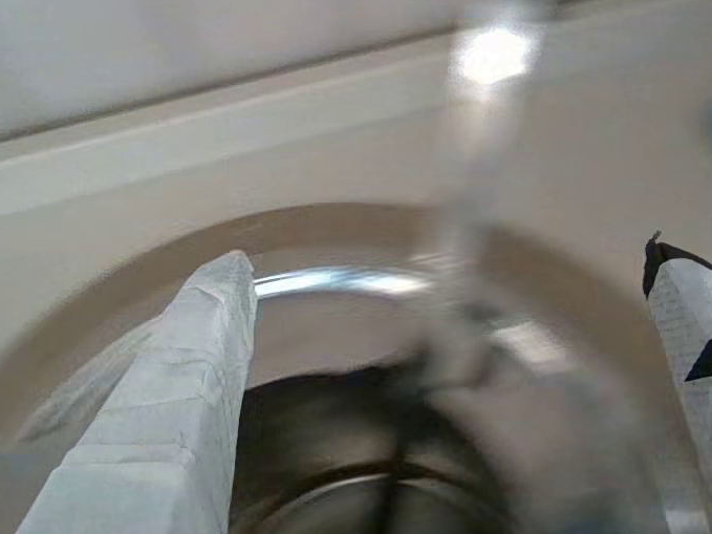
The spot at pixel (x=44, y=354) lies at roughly 10.5 inches from the camera.
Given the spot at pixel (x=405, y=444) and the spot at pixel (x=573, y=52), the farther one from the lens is the spot at pixel (x=573, y=52).
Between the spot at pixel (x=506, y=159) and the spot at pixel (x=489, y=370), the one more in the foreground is the spot at pixel (x=489, y=370).
